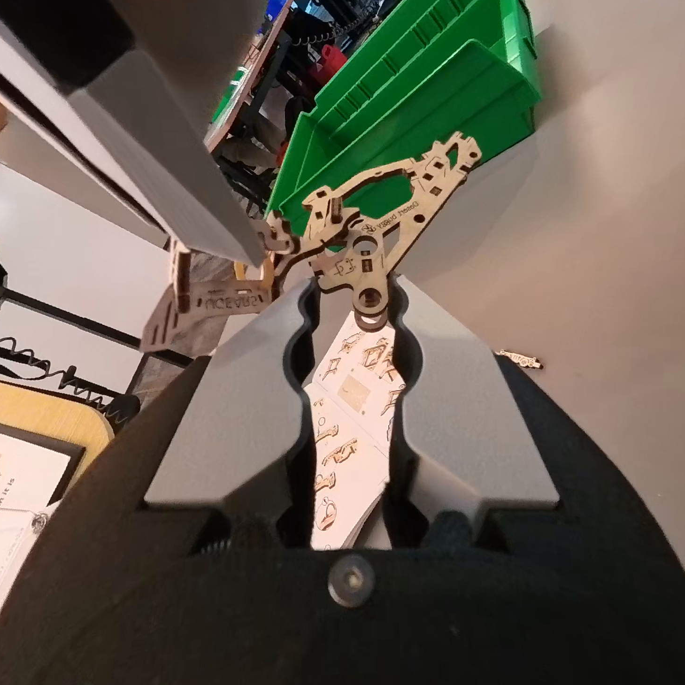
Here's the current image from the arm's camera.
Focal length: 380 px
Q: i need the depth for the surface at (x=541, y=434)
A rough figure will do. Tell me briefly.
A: The camera sees the surface at (x=541, y=434) at a depth of 3 in.
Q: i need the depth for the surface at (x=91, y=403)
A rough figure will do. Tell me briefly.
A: The camera sees the surface at (x=91, y=403) at a depth of 75 in.
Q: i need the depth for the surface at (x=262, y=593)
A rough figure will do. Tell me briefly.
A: The camera sees the surface at (x=262, y=593) at a depth of 2 in.
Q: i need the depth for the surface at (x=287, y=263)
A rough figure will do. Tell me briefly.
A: The camera sees the surface at (x=287, y=263) at a depth of 5 in.
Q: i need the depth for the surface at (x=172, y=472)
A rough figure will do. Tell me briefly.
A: The camera sees the surface at (x=172, y=472) at a depth of 3 in.
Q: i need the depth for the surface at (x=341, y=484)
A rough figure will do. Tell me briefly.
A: The camera sees the surface at (x=341, y=484) at a depth of 12 in.
